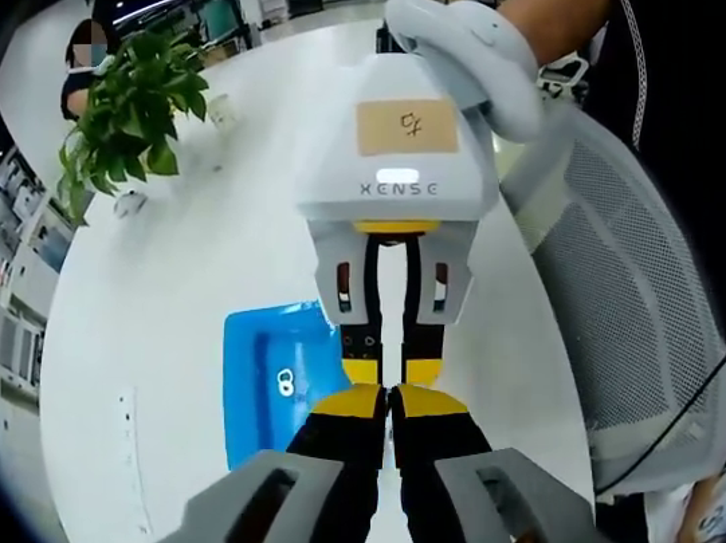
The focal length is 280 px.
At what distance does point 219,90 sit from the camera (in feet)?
2.594

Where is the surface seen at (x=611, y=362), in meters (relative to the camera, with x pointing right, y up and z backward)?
(0.282, -0.112, -0.220)

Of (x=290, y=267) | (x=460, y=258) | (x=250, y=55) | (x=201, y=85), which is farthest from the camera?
(x=250, y=55)

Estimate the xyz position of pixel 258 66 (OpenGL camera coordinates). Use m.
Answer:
(-0.437, 0.799, -0.851)

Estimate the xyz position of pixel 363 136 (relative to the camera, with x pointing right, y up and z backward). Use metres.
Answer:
(0.000, 0.034, -0.065)

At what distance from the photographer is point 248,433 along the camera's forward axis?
237 millimetres

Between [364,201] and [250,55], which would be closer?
[364,201]

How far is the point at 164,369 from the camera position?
30.6 cm

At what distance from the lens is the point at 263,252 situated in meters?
0.368

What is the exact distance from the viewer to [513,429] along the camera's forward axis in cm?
21.6

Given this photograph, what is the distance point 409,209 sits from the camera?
0.071 m

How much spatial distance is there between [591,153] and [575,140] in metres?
0.026

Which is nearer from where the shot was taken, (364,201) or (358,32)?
(364,201)

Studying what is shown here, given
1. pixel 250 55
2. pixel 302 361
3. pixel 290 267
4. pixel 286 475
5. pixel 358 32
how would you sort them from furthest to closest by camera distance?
pixel 250 55, pixel 358 32, pixel 290 267, pixel 302 361, pixel 286 475

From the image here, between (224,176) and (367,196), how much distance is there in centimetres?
51.7

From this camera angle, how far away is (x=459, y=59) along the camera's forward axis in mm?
59

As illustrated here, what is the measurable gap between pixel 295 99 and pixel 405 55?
0.659m

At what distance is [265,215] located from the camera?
0.403 meters

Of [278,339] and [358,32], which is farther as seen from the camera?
[358,32]

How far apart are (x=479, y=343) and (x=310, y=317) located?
0.172 m

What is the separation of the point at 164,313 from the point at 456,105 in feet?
1.475

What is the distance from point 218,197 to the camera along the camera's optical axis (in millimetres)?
450

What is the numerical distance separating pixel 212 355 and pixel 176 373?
0.071 m
